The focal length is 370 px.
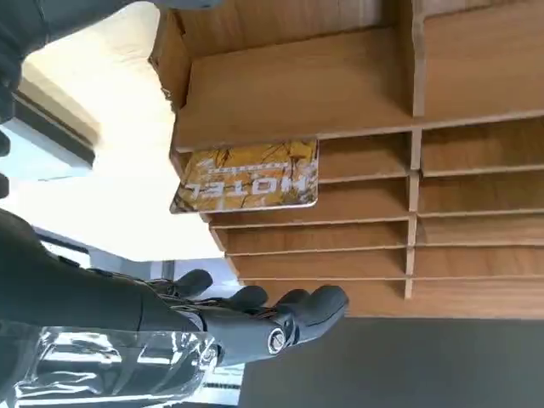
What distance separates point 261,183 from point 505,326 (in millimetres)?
289

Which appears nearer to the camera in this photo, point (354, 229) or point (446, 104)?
point (446, 104)

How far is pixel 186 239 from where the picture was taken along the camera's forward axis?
0.588 meters

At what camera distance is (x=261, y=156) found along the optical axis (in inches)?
5.77

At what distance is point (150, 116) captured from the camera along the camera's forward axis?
276 mm

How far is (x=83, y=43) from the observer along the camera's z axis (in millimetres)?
212

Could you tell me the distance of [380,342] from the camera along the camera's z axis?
0.323 m

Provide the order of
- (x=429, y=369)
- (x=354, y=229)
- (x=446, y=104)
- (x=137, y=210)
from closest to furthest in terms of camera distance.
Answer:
(x=446, y=104) < (x=354, y=229) < (x=429, y=369) < (x=137, y=210)

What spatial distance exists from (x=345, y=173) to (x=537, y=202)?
0.278ft

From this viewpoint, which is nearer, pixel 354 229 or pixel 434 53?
pixel 434 53

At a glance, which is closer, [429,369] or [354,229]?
[354,229]

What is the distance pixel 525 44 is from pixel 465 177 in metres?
0.059

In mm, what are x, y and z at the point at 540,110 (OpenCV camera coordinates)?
(93, -32, 130)

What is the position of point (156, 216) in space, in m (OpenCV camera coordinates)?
(-0.155, 0.017, 0.489)

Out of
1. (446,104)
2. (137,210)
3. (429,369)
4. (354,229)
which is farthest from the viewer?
(137,210)

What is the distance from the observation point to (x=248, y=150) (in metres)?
0.152

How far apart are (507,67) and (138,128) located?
0.816ft

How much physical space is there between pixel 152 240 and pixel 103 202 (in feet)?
0.580

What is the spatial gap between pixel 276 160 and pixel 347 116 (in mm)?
33

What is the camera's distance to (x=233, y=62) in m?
0.170

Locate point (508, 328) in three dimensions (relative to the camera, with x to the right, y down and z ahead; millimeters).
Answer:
(197, 104, 312)

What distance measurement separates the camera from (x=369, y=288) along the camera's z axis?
0.235 metres

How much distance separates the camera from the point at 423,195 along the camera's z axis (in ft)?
0.576
